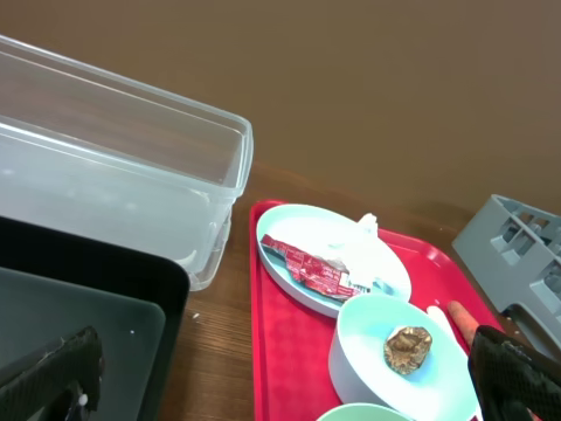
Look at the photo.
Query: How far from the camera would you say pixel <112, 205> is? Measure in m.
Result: About 0.301m.
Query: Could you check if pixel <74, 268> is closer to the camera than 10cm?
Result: no
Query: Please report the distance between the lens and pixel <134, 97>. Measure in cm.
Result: Looks like 41.7cm.
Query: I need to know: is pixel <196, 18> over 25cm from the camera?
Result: yes
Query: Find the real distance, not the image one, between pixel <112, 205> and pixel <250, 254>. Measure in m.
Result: They're about 0.147m apart.
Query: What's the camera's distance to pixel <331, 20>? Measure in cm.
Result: About 51.0cm from the camera.
